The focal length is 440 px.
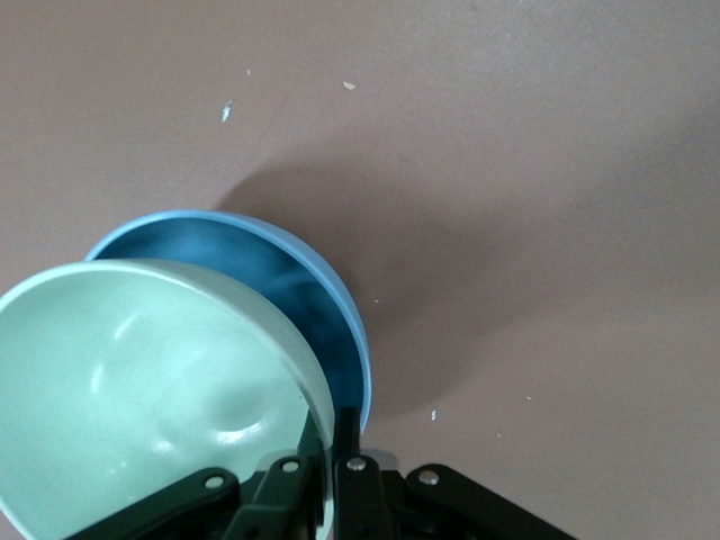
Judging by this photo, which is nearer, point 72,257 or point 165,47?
point 165,47

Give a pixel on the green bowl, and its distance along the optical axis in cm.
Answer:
(147, 384), 18.4 cm

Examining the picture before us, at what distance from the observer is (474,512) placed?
95mm

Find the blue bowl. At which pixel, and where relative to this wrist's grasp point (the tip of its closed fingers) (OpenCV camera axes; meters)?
(299, 293), offset (-0.018, -0.050, 0.036)

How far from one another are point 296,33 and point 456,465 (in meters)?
0.220

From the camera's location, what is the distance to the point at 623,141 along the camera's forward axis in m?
0.173

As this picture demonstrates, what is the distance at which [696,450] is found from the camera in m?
0.207

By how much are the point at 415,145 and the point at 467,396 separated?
0.124 m

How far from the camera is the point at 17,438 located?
15.1 cm

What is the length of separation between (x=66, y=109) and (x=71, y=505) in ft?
0.565

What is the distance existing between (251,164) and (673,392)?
222 millimetres

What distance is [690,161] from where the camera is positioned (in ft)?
0.562

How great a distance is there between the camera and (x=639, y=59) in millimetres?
164

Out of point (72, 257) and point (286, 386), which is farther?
point (72, 257)

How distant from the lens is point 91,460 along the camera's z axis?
0.551 feet

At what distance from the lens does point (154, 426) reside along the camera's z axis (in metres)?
0.186

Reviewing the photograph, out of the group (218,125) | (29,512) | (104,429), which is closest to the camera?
(29,512)

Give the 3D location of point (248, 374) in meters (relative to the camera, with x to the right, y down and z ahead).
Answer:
(-0.049, 0.044, 0.187)

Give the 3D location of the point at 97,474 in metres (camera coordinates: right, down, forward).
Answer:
(-0.103, 0.079, 0.168)
